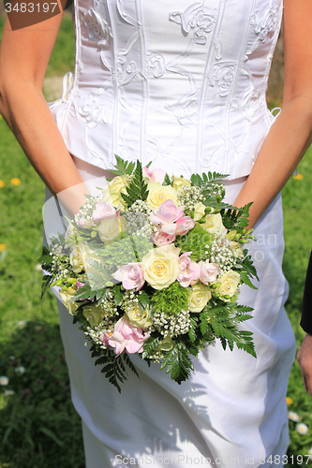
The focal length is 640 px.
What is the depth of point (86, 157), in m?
1.09
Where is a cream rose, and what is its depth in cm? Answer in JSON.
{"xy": [160, 267], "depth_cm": 86.4}
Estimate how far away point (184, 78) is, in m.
1.07
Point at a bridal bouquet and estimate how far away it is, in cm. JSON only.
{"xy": [154, 270], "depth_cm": 86.3}
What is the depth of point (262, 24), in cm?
105.5
